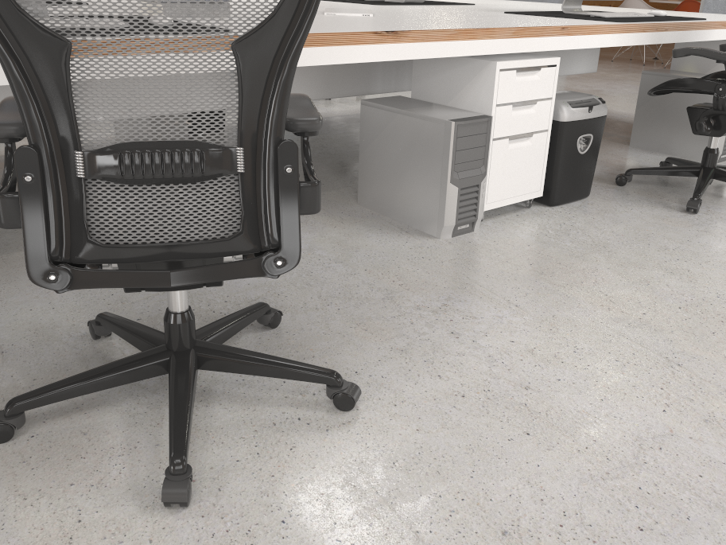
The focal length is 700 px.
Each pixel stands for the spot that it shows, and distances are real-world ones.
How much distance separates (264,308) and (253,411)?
0.37 meters

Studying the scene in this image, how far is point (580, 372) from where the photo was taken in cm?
182

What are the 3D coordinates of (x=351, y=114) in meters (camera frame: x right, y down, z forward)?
(-0.08, -1.12, 4.95)

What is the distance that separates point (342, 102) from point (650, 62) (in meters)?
5.27

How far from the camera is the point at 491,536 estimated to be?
1291 millimetres

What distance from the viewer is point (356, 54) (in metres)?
2.18

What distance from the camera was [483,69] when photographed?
8.71ft

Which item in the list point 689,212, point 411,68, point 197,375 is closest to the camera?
point 197,375

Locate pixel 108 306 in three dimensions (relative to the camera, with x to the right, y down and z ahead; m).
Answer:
(-0.75, 0.10, 2.08)

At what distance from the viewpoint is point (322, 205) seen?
3028 millimetres

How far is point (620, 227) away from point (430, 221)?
81cm

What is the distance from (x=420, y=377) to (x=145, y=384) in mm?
672

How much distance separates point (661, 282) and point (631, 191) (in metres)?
1.13

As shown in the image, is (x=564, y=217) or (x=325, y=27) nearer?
(x=325, y=27)

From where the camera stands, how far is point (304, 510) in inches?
52.6

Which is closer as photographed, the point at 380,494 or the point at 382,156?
the point at 380,494

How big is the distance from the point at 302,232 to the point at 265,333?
2.69ft

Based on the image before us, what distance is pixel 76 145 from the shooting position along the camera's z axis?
46.7 inches

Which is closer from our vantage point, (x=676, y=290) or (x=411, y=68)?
(x=676, y=290)

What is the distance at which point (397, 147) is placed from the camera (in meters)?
2.77

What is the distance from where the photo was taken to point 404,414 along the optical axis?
1.63 m

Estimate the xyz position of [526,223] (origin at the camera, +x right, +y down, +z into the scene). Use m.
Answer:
(0.67, -0.20, 2.90)

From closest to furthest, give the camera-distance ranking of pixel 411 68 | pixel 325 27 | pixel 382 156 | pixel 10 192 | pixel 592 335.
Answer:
pixel 10 192 < pixel 592 335 < pixel 325 27 < pixel 382 156 < pixel 411 68
